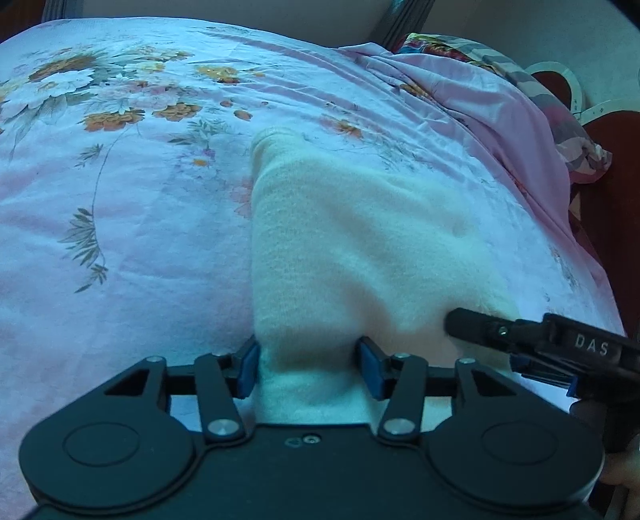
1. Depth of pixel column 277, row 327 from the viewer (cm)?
Close to 12.9 cm.
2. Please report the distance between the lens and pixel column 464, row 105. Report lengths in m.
Its depth is about 0.544 m.
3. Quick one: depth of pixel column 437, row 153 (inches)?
It's roughly 16.9 in from the lens.
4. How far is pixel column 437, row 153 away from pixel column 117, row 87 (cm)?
It comes to 47.1 cm.
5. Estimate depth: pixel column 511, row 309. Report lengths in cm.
About 17.9 cm.
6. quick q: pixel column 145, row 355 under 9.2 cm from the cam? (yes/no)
No.
